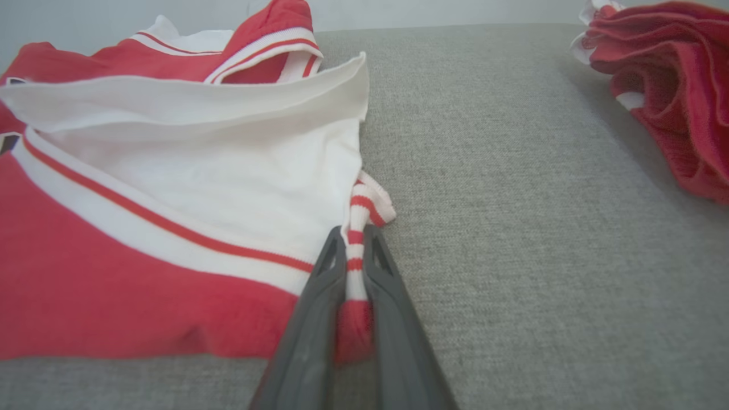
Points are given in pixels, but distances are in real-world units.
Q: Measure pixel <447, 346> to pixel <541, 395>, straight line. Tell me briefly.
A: roughly 2.7 centimetres
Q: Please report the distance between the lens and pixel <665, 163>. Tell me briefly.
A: 12.8 centimetres or so.
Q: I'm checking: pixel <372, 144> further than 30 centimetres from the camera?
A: No.
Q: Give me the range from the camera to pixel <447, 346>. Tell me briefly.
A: It's about 8.3 centimetres away.
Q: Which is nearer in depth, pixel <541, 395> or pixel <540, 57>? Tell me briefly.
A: Pixel <541, 395>, I think.
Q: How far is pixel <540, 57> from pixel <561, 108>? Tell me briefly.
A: About 8.1 centimetres.
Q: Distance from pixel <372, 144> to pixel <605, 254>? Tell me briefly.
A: About 10.6 centimetres.
